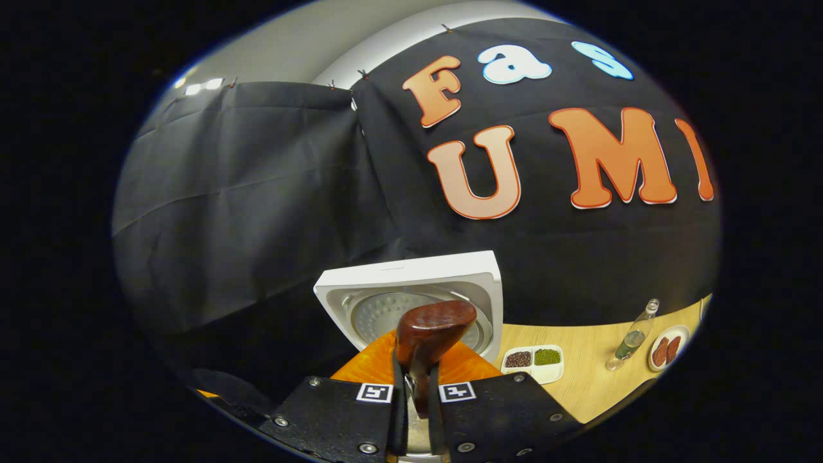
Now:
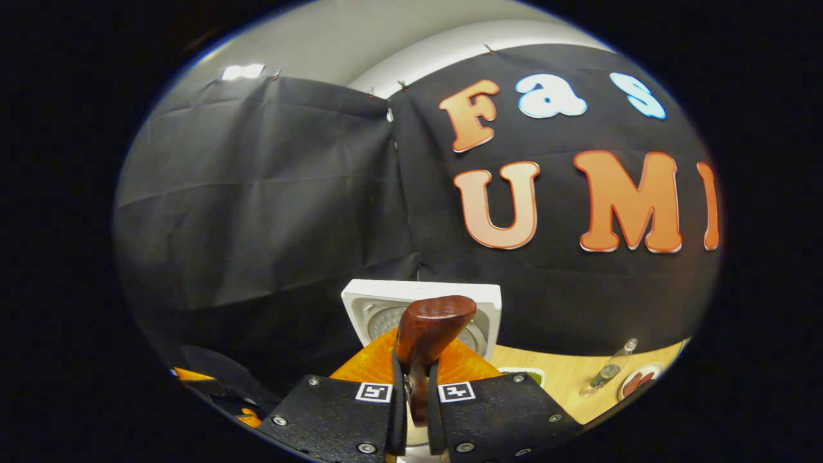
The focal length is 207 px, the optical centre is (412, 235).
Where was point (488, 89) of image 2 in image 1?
[449, 63]
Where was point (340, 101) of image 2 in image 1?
[300, 97]
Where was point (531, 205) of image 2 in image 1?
[512, 169]
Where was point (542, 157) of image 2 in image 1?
[515, 120]
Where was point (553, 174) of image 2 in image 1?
[529, 135]
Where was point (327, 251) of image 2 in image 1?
[306, 249]
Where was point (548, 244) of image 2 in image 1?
[537, 207]
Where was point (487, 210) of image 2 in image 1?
[466, 181]
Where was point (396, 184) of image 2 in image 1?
[367, 171]
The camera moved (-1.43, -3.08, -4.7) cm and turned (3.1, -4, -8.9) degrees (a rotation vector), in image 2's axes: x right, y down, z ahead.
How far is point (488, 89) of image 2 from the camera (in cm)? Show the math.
Match in image 1: (449, 63)
Lens distortion: too large to triangulate
Estimated depth ≈ 55.3 cm
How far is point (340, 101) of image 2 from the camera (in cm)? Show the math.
Match in image 1: (300, 97)
Lens distortion: too large to triangulate
Estimated depth ≈ 80.4 cm
